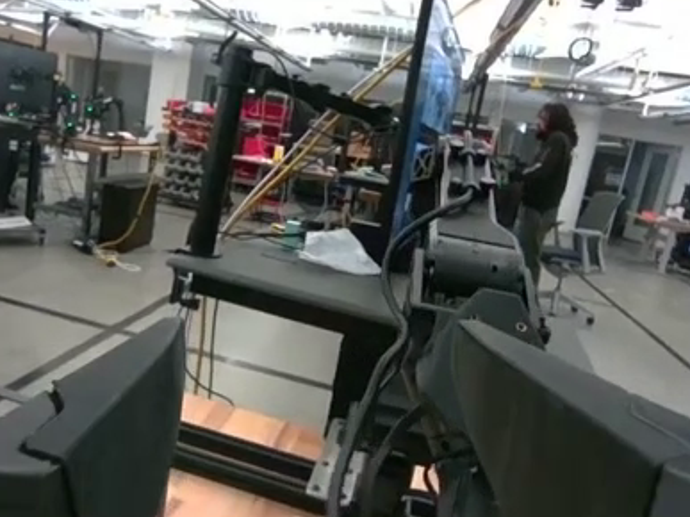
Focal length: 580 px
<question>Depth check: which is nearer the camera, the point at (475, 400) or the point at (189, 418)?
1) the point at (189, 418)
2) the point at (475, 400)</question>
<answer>2) the point at (475, 400)</answer>
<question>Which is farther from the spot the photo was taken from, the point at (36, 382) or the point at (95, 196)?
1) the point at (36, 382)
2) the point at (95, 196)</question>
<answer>2) the point at (95, 196)</answer>
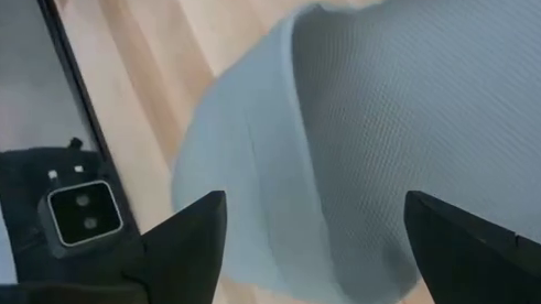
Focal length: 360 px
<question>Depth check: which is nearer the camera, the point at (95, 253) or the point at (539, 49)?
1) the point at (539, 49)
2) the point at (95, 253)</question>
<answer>1) the point at (539, 49)</answer>
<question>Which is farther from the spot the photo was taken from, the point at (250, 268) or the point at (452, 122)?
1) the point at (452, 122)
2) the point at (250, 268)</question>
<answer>2) the point at (250, 268)</answer>
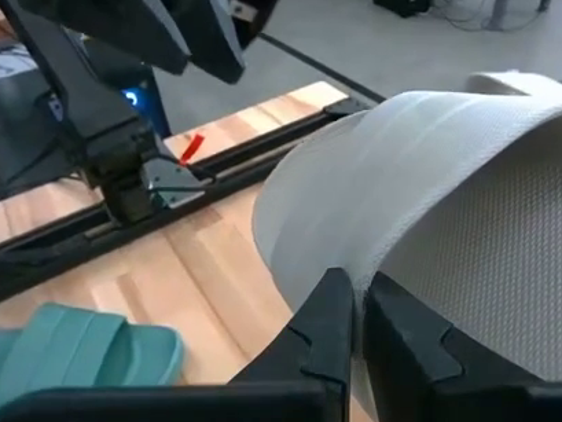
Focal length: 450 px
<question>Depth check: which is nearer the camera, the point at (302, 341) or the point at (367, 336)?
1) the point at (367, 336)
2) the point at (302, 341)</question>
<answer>2) the point at (302, 341)</answer>
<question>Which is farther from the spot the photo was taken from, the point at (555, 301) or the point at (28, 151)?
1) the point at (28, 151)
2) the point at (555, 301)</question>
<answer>1) the point at (28, 151)</answer>
